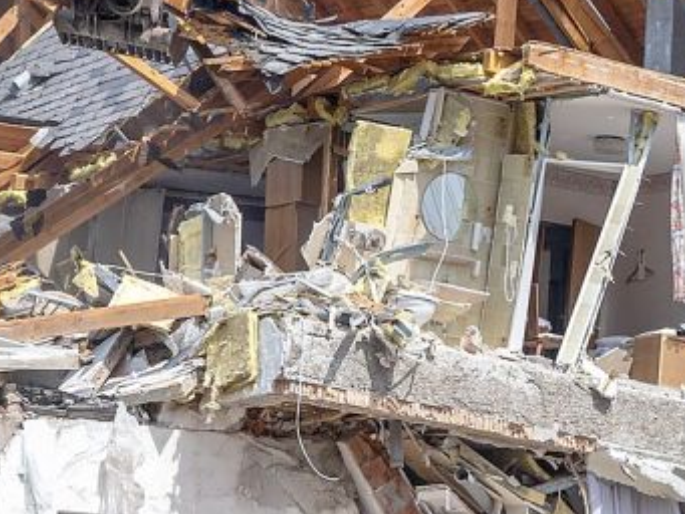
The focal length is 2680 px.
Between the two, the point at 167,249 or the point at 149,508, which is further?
the point at 167,249

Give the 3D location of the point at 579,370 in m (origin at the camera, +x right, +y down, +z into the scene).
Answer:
(2.01, 0.96, 22.99)

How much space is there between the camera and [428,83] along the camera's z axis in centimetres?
2385

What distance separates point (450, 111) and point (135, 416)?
434cm

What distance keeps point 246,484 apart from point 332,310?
1.75m

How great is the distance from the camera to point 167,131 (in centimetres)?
2480

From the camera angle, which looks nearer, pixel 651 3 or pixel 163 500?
pixel 163 500

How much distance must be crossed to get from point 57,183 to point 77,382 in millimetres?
4089

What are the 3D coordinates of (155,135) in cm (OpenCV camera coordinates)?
(-173, -113, 2484)

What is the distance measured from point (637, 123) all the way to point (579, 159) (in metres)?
1.57

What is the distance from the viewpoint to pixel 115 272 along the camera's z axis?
23.6 meters

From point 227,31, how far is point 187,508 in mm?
4464

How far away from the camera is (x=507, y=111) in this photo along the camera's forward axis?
24.2 metres

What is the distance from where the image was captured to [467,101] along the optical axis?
78.5 ft

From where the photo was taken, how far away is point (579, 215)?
1057 inches

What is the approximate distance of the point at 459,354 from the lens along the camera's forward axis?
2232 cm

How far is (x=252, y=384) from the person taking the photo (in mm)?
21164

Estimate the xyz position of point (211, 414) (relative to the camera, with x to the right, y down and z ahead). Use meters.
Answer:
(-1.06, 1.28, 21.82)

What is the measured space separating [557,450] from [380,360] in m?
2.06

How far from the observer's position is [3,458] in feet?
68.8
